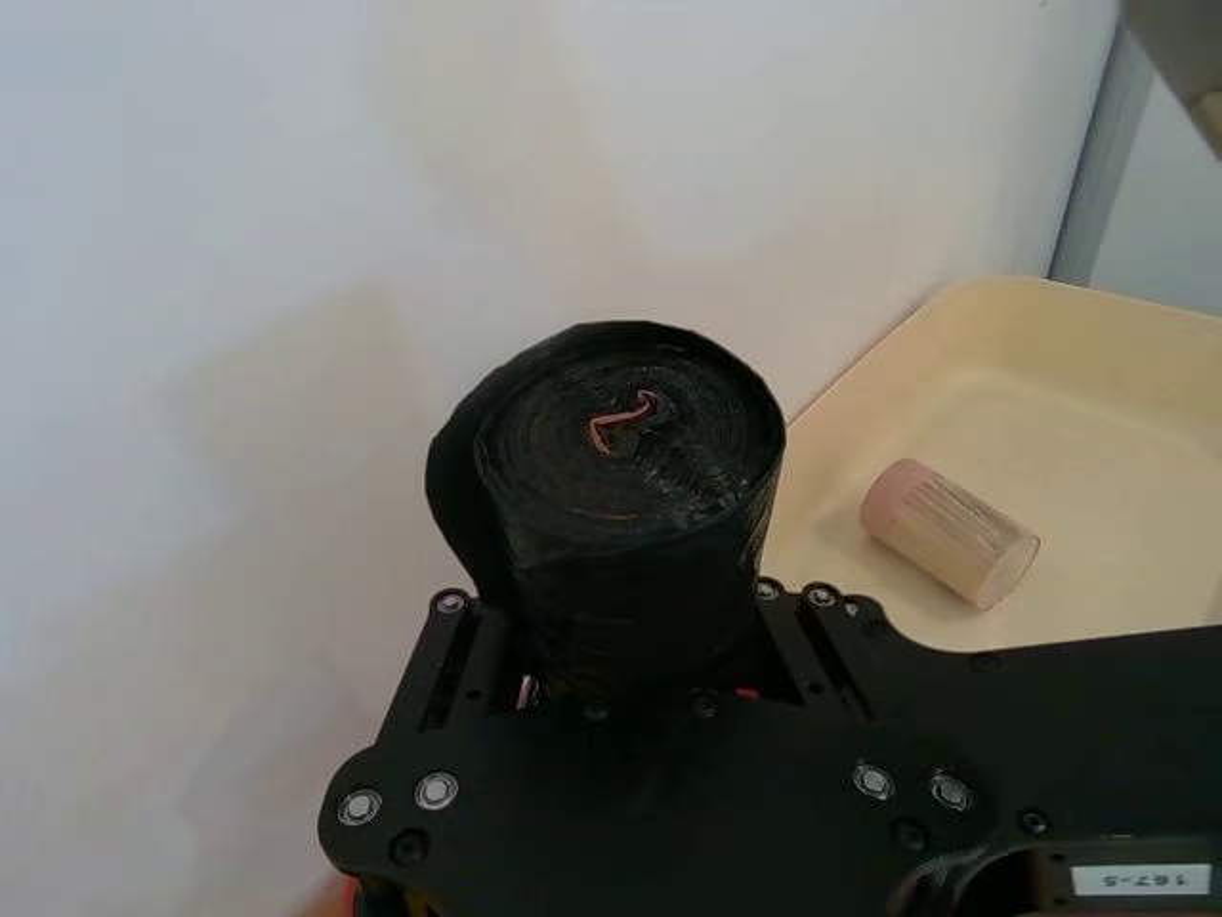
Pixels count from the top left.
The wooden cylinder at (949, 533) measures 0.049 meters across.
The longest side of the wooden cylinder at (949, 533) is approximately 0.089 meters.
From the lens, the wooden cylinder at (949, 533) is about 0.389 meters away.
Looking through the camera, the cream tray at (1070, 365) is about 0.519 meters away.
